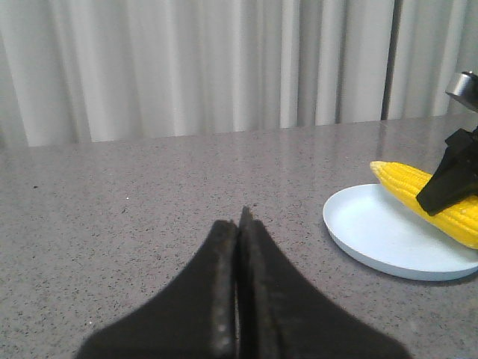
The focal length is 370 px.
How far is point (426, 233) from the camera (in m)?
0.429
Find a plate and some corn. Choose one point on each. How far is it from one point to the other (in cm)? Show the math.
Plate: at (376, 229), depth: about 44.0 cm
Corn: at (404, 179), depth: about 44.5 cm
Difference in the image plane: about 7.0 cm
Depth difference = 44.5 - 44.0 = 0.5 cm
Straight-line distance = sqrt(difference in the image plane^2 + depth difference^2) = sqrt(7.0^2 + 0.5^2) = 7.0 cm
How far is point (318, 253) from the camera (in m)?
0.406
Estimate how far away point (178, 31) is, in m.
0.724
